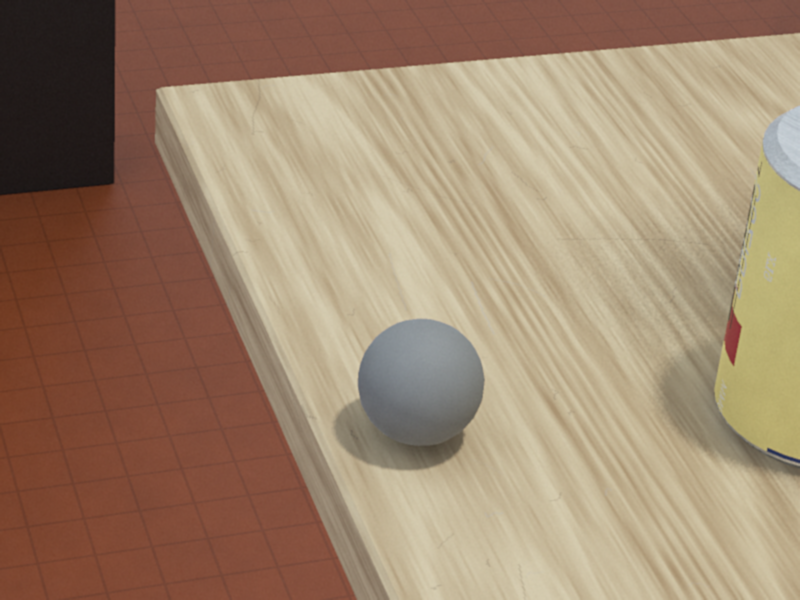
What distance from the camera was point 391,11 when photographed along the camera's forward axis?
3.060 meters

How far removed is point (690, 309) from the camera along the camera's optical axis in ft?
2.728

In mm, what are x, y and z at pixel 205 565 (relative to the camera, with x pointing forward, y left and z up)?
(2079, 183, -250)

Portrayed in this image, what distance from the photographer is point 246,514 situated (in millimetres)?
2145

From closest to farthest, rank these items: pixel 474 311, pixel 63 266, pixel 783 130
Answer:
pixel 783 130 → pixel 474 311 → pixel 63 266

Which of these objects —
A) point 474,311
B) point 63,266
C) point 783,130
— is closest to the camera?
point 783,130

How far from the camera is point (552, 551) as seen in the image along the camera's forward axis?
0.709 m

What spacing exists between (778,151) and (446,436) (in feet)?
0.471

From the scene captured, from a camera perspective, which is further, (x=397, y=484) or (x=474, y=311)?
(x=474, y=311)

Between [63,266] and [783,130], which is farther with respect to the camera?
[63,266]

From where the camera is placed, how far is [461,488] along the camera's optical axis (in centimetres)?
73.2

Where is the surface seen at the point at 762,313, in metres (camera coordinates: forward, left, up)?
(0.733, -0.120, -0.004)

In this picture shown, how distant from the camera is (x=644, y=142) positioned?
3.065ft

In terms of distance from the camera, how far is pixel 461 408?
729 millimetres

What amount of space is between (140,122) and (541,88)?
1.834m

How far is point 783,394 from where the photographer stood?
73.9cm

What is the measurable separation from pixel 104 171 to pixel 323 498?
1.899 m

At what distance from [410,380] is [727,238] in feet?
0.672

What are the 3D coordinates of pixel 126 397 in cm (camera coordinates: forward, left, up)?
(228.5, 28.3, -10.1)

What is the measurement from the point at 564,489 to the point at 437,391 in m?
0.056

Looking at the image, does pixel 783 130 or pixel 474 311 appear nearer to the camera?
pixel 783 130

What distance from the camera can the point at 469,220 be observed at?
0.872 meters

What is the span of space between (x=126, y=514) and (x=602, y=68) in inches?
48.73
